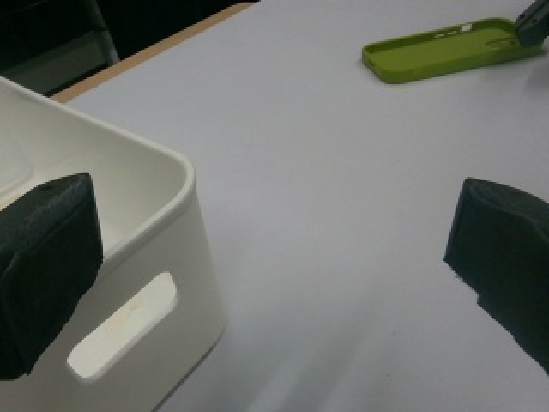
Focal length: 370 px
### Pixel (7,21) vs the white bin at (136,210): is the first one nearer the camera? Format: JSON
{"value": false}

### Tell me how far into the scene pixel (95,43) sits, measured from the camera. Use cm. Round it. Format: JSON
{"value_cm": 170}

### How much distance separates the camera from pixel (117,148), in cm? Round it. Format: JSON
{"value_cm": 16}

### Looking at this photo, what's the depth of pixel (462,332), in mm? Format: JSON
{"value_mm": 175}

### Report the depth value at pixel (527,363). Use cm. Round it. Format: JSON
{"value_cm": 16}

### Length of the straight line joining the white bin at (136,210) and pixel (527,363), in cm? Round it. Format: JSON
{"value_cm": 19}

